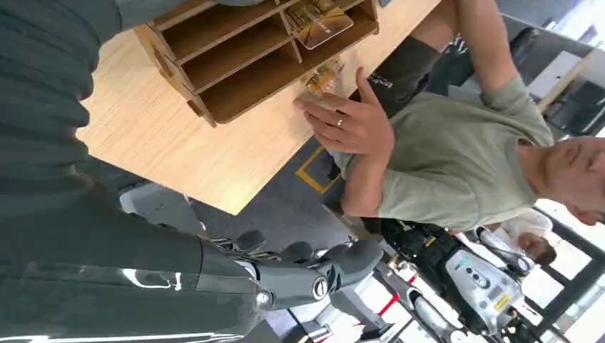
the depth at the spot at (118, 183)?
1243 millimeters
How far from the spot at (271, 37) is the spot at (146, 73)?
149 millimeters
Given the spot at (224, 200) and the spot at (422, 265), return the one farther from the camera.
The spot at (422, 265)
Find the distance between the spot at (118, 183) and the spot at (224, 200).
917 millimeters
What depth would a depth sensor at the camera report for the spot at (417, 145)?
806 millimeters
